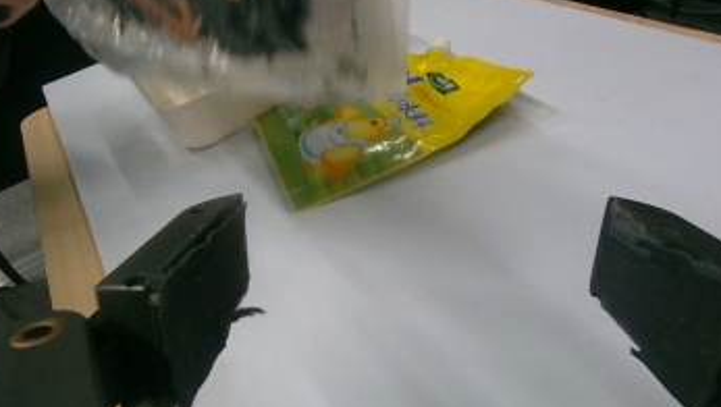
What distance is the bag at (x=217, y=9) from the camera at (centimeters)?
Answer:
about 15.6 centimeters
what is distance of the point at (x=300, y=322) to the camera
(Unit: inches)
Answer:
about 9.9 inches
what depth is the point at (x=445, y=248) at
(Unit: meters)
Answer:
about 0.268 meters
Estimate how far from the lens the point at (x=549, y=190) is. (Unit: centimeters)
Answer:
about 28.4 centimeters
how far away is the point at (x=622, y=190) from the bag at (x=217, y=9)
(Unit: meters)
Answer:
about 0.247 meters
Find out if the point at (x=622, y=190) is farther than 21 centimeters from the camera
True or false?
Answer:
true
